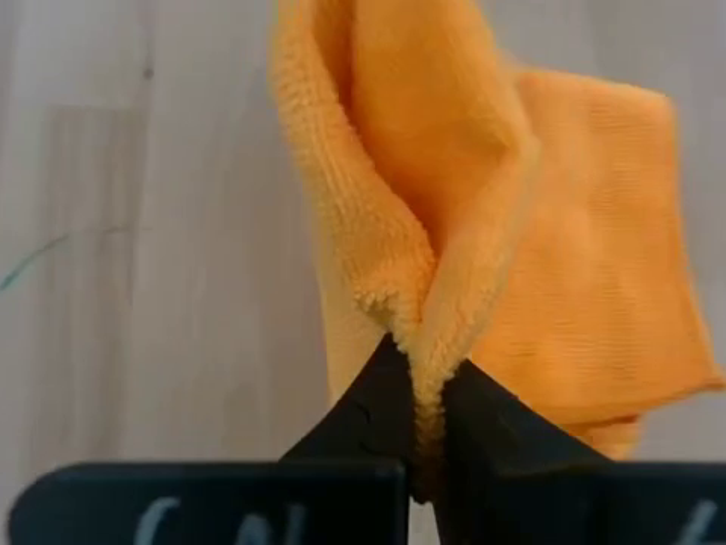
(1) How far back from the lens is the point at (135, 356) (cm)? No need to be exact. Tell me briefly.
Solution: 17 centimeters, roughly.
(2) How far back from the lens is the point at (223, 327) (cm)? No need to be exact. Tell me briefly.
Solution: 17 centimeters, roughly.
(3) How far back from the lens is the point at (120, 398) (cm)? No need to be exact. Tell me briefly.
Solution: 16 centimeters, roughly.
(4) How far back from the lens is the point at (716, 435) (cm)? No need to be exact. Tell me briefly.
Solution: 19 centimeters, roughly.
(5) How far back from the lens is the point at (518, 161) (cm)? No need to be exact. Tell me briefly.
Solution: 9 centimeters, roughly.
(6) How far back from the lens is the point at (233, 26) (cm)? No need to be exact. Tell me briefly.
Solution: 20 centimeters, roughly.
